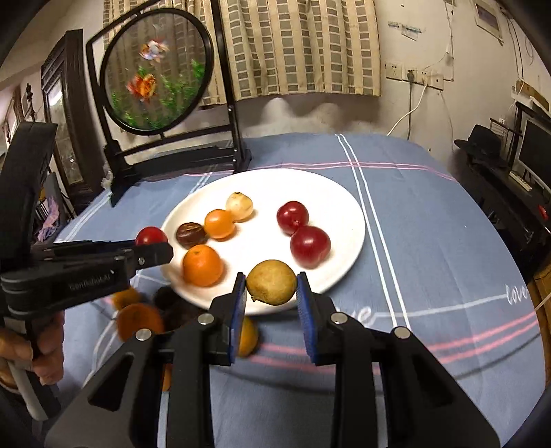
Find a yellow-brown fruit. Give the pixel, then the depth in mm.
(272, 282), 107 mm

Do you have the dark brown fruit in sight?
yes

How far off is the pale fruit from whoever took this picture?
Maybe 273 mm.

